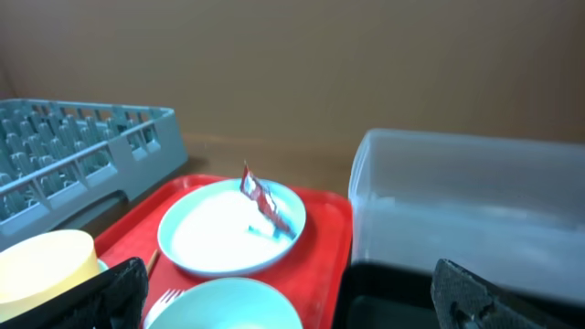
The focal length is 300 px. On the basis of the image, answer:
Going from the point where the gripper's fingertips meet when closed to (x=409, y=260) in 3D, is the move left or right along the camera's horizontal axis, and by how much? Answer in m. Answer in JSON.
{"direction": "right", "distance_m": 0.134}

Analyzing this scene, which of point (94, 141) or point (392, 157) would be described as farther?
point (94, 141)

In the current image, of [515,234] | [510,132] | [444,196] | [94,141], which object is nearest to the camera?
[515,234]

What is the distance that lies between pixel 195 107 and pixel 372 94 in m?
0.396

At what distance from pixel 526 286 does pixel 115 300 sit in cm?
36.8

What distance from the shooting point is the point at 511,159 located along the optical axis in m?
0.359

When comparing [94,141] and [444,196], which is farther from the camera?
[94,141]

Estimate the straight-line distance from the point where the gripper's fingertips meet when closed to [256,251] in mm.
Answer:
263

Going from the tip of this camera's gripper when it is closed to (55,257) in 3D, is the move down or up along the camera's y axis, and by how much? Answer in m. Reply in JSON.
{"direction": "down", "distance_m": 0.039}

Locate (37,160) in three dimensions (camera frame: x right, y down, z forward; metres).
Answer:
(-0.472, -0.007, 0.548)

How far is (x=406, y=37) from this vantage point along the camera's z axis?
0.506m

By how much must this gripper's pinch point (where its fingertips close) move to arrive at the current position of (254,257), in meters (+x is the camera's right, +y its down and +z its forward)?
(-0.040, 0.071, 0.242)

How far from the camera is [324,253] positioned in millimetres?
346

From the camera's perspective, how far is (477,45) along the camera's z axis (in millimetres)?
483

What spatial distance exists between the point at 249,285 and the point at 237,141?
453mm

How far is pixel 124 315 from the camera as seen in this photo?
83 mm

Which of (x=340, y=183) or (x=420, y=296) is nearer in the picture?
(x=420, y=296)

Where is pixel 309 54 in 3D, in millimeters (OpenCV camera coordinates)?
(37, -208, 562)

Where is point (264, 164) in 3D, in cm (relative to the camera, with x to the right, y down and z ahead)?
(-4.7, 0.2, 55.8)

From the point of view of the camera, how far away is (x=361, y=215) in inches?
10.74

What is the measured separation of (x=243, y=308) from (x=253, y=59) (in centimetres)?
47.8

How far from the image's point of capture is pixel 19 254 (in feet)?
0.775

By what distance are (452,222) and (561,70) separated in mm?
322

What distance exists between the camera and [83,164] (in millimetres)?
434

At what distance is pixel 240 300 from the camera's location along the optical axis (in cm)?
25.5

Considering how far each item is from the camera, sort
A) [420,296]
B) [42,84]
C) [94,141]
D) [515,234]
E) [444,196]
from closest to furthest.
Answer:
[420,296] < [515,234] < [444,196] < [94,141] < [42,84]

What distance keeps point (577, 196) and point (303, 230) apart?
1.081 feet
